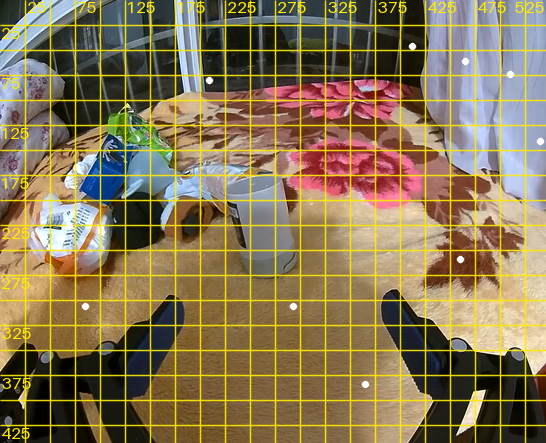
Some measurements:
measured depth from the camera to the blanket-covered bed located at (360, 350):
14cm.
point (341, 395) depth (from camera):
12cm.
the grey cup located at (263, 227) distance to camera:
19cm.
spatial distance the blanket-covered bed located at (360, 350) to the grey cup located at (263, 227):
12cm.
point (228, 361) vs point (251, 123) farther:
Point (251, 123).
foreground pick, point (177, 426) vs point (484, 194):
Point (177, 426).
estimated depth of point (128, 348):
7cm.
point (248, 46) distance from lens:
58cm.
